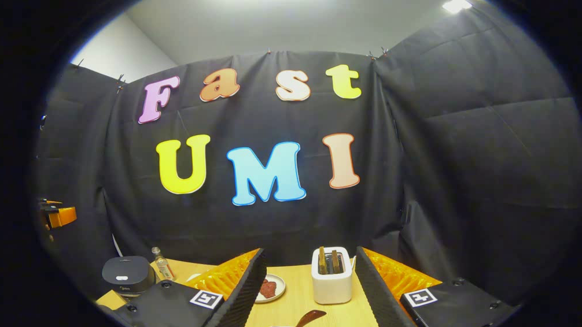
more distant: pixel (315, 45) or pixel (239, 188): pixel (315, 45)
3D dist pixel (348, 194) to pixel (239, 188): 21.8 inches
pixel (283, 227) range from camera: 33.9 inches
estimated depth of pixel (327, 104): 39.2 inches
depth at pixel (266, 129): 36.9 inches
